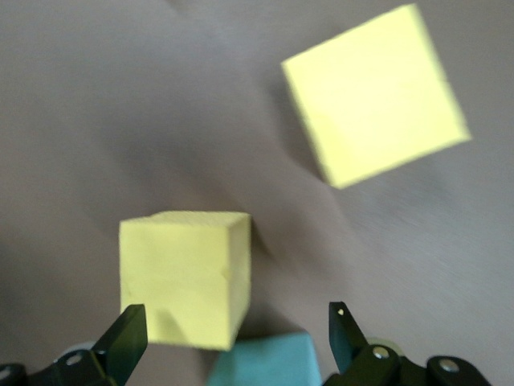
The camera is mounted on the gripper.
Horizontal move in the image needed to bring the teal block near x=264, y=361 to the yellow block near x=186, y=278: left.
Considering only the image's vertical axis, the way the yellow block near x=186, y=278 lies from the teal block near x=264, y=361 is up.
